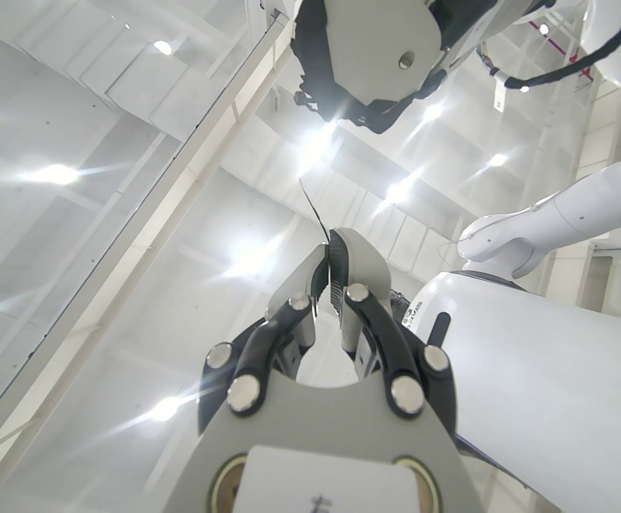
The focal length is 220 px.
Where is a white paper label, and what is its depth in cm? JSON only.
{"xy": [279, 480], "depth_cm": 4.5}
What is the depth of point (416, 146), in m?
4.833
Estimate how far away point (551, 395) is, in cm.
22.5
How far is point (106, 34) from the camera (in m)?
4.110
